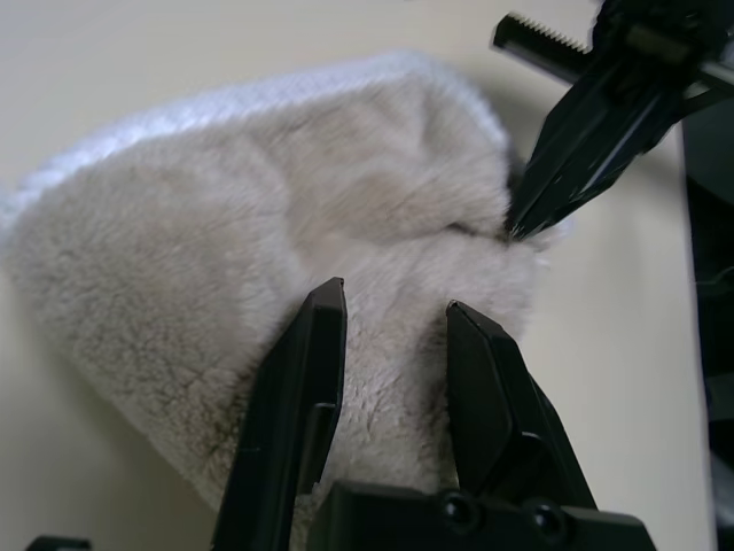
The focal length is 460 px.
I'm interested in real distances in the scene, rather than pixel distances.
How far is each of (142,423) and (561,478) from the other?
11.4cm

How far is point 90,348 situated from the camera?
137mm

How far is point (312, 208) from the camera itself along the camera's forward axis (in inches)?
7.36

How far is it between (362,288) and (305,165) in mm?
64

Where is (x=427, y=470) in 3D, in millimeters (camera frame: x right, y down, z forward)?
(18, 59, 139)

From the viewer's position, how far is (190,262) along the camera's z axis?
0.156 m

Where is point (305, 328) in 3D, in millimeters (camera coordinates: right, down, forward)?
(-18, 14, 129)

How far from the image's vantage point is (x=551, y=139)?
164 millimetres

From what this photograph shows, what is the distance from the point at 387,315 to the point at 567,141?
9.0 centimetres

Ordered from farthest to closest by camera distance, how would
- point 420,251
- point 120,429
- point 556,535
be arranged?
point 420,251, point 120,429, point 556,535

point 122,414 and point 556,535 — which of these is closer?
point 556,535

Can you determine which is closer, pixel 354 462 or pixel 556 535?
pixel 556 535

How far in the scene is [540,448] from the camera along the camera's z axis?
106 millimetres

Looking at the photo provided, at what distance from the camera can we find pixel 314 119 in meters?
0.204

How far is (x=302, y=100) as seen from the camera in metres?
0.195

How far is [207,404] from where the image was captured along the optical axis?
0.134 meters

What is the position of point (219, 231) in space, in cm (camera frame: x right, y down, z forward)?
(-5.3, -1.7, 16.4)

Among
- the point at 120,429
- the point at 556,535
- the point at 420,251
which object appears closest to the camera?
the point at 556,535

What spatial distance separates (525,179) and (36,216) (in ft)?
0.558

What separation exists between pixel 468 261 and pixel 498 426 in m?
0.089

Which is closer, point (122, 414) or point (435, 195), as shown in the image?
point (122, 414)

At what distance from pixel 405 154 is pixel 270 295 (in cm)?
9.9

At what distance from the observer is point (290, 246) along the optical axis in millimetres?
173
